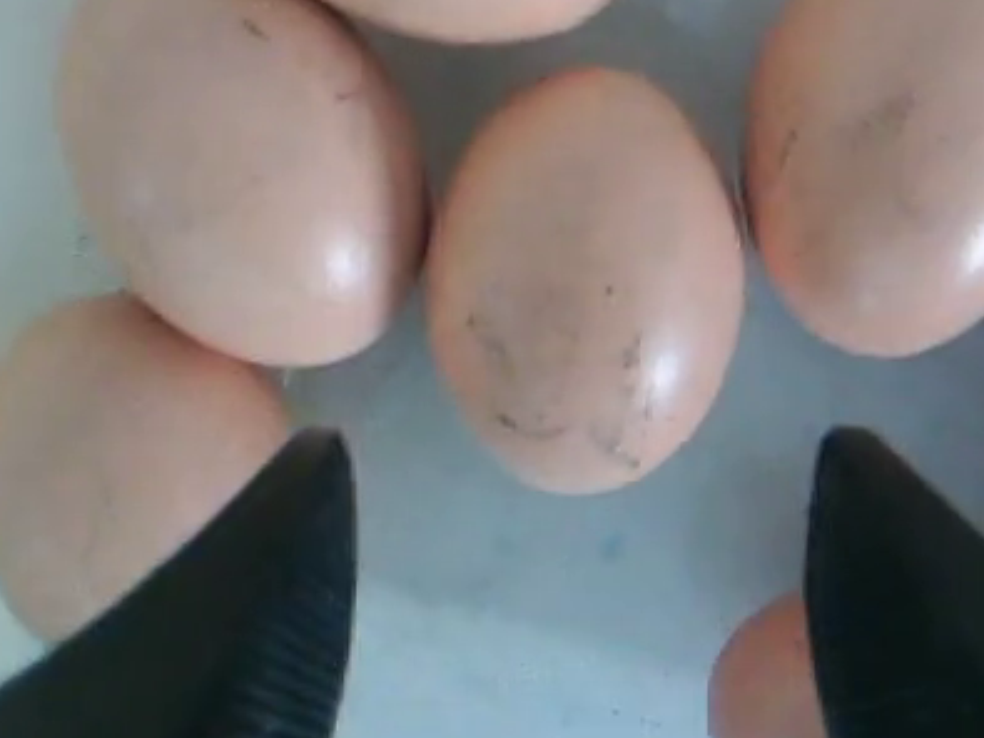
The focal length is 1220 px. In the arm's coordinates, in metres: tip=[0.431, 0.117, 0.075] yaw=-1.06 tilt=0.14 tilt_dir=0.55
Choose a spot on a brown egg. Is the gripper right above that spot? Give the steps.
Brown egg: at (586, 265)
Spot straight below the gripper: (589, 399)
Error right in the picture ≈ -0.001 m
Error up in the picture ≈ 0.017 m
Picture right, in the arm's axes = (cos(yaw), sin(yaw)) = (cos(-1.06), sin(-1.06)) = (0.489, -0.872)
Picture up, in the arm's axes = (-sin(yaw), cos(yaw)) = (0.872, 0.489)
Move = error right × picture right + error up × picture up = -0.001 × (0.489, -0.872) + 0.017 × (0.872, 0.489) = (0.014, 0.009) m
Goal = tip + move = (0.431, 0.117) + (0.014, 0.009) = (0.445, 0.126) m
Distance to move = √(0.014² + 0.009²) = 0.017 m
Lined up (within 0.02 m)? 0.017 < 0.02, so yes
